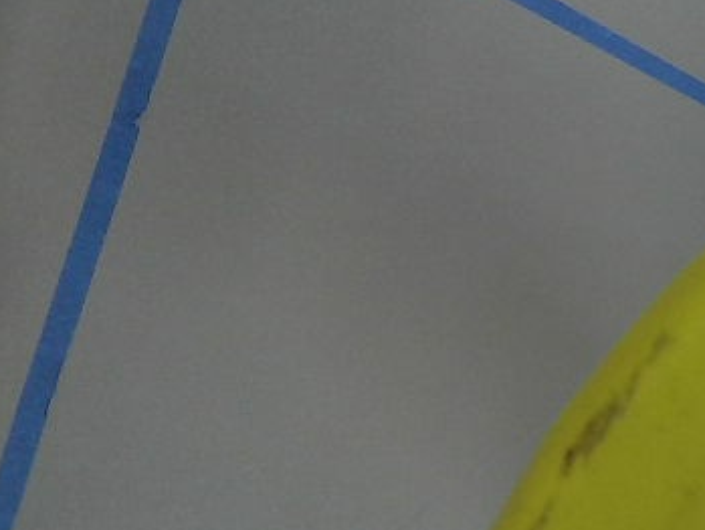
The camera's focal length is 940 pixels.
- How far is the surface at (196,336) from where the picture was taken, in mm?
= 343
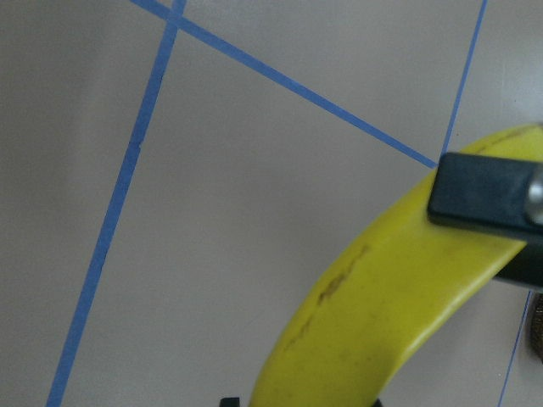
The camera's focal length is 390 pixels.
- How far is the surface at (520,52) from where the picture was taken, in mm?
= 614
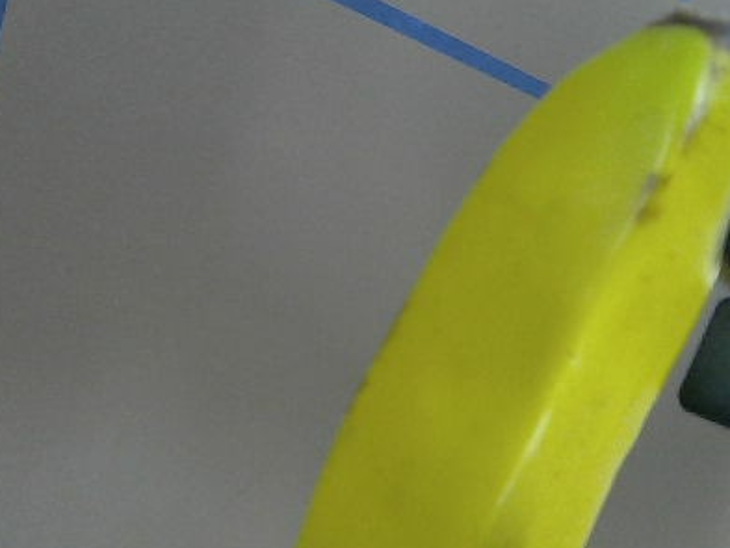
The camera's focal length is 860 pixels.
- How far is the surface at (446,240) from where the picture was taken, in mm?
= 128
